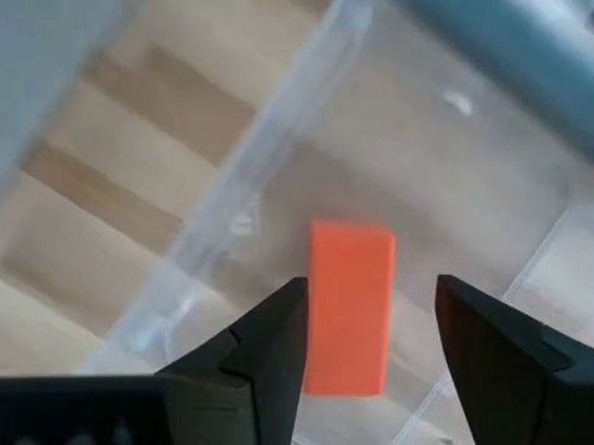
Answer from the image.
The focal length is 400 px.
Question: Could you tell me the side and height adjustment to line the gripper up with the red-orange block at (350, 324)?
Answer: 0.006 meters to the left, then 0.028 meters down

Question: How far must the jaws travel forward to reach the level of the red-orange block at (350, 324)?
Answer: 0.025 meters

